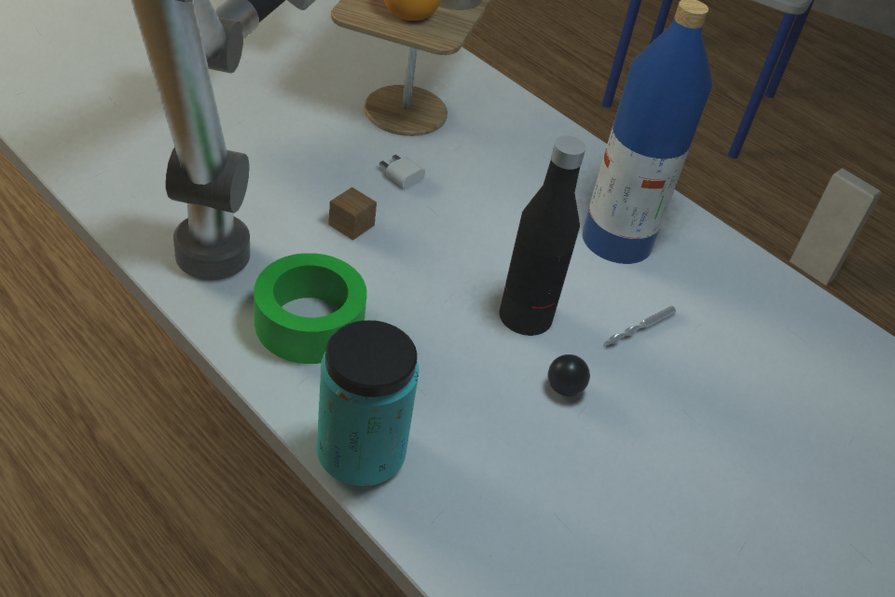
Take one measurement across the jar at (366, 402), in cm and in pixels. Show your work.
Actual span ≈ 8.1 cm
Edges: (319, 400), (413, 405)
Span in pixels = √((413 − 319)² + (405 − 400)²) = 94 px
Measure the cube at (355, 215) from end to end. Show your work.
Actual span ≈ 5.7 cm
Edges: (332, 200), (372, 226)
Span in pixels = √((372 − 332)² + (226 − 200)²) = 48 px
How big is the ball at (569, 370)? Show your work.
Actual span ≈ 4.1 cm
Edges: (569, 354), (569, 395)
Span in pixels = 395 − 354 = 41 px
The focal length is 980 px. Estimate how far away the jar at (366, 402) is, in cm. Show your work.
Depth = focal length × actual span ÷ span in pixels = 980 × 8.1 ÷ 94 = 84.4 cm
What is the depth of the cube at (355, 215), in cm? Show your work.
Depth = focal length × actual span ÷ span in pixels = 980 × 5.7 ÷ 48 = 116.4 cm
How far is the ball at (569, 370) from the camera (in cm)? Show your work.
Depth = focal length × actual span ÷ span in pixels = 980 × 4.1 ÷ 41 = 98.0 cm
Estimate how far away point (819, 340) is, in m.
1.111
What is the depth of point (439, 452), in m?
0.933
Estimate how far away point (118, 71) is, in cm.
131.5
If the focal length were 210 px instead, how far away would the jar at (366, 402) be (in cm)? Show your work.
Depth = focal length × actual span ÷ span in pixels = 210 × 8.1 ÷ 94 = 18.1 cm
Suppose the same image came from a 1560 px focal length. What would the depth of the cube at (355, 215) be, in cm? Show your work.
Depth = focal length × actual span ÷ span in pixels = 1560 × 5.7 ÷ 48 = 185.2 cm
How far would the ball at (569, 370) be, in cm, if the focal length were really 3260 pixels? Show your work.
Depth = focal length × actual span ÷ span in pixels = 3260 × 4.1 ÷ 41 = 326.0 cm
